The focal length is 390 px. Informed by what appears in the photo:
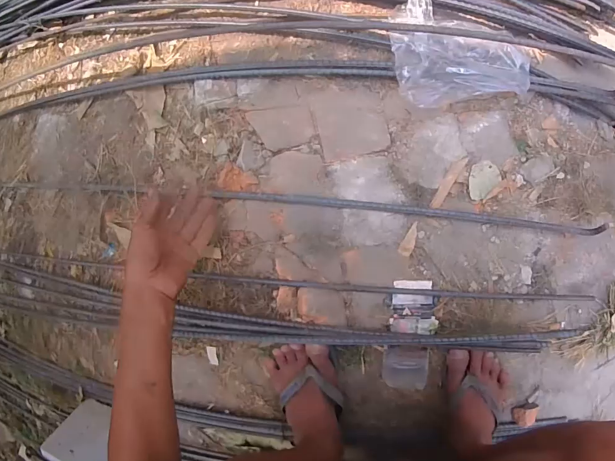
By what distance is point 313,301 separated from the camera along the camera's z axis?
56.9 centimetres

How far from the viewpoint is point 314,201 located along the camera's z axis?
553 millimetres

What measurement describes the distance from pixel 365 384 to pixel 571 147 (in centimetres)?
50.4

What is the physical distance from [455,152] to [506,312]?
0.263 metres

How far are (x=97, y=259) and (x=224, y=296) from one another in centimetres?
27.0

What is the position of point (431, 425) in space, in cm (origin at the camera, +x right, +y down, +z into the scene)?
(19.5, 33.4, 56.8)

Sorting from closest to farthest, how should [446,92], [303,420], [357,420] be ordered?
1. [446,92]
2. [303,420]
3. [357,420]

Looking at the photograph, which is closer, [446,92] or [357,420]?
[446,92]

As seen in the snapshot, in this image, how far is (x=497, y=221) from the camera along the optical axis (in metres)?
0.509

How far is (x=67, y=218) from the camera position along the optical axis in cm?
66.4

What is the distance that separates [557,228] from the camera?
1.622ft

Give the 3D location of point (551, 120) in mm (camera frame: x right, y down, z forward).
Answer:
(350, -172, 467)

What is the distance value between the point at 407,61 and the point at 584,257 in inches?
16.23

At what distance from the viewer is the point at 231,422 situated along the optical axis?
62.8 centimetres

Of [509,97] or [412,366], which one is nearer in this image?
[509,97]

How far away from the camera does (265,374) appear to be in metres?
0.604

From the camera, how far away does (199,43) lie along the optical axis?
0.566 m

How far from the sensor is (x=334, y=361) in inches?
22.75

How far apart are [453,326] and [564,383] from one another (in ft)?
0.842

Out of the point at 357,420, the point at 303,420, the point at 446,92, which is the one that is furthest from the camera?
the point at 357,420

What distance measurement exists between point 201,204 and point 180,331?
246 mm

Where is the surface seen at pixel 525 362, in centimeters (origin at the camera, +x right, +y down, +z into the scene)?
(35.2, 22.3, 53.5)
